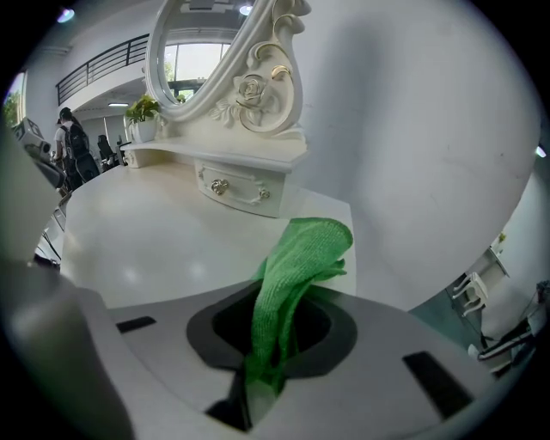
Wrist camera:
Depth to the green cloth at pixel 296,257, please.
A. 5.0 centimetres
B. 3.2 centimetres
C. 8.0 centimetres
C. 8.0 centimetres
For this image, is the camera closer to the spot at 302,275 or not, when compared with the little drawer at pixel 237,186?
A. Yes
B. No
A. Yes
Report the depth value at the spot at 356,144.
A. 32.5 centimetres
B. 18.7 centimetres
A. 32.5 centimetres
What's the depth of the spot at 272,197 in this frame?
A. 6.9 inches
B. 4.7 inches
A. 6.9 inches
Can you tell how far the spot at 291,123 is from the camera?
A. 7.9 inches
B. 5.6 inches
A. 7.9 inches
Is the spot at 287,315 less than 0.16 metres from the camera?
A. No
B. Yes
B. Yes
